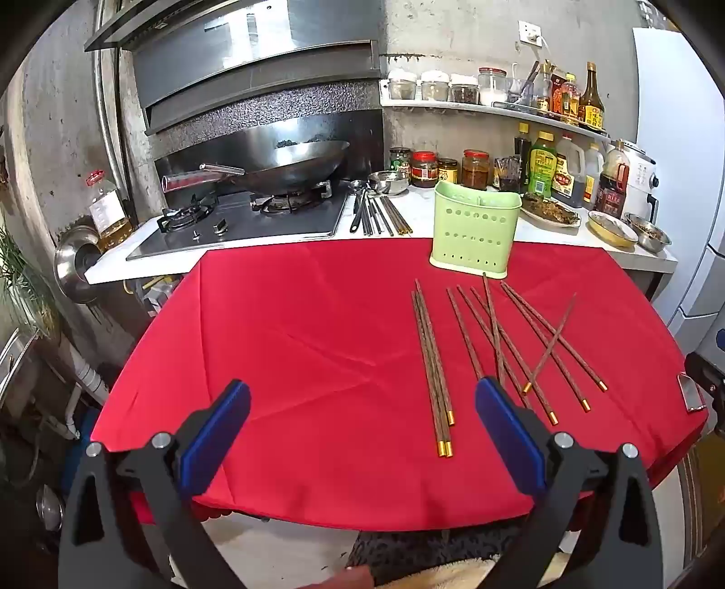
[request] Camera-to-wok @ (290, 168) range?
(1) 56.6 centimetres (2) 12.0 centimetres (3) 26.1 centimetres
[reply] 1
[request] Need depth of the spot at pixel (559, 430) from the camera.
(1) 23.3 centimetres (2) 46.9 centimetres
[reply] 1
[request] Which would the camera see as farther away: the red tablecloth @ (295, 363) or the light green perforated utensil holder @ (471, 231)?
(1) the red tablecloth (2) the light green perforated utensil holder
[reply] 2
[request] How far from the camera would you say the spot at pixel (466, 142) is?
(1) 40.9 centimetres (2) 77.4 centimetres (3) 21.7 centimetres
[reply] 2
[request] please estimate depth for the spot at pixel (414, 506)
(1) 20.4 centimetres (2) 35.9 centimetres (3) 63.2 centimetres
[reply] 1
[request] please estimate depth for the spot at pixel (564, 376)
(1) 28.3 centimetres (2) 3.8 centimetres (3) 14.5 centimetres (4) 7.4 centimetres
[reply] 1
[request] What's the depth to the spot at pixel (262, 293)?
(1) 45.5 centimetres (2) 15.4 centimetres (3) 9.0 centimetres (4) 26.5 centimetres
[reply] 1
